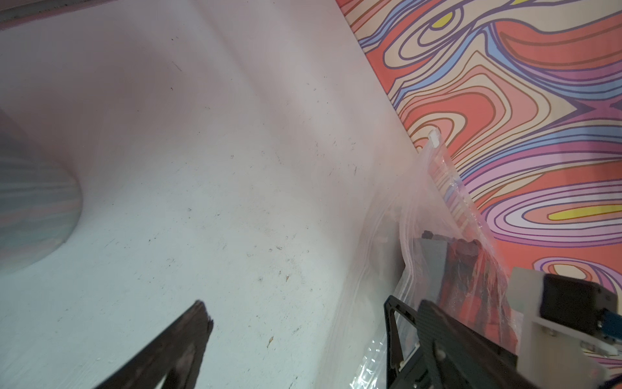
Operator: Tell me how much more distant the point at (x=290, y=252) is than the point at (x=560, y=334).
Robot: 117 mm
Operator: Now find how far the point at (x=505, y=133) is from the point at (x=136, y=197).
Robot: 619 mm
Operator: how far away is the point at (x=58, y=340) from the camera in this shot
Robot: 150 mm
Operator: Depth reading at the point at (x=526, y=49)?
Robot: 357 mm
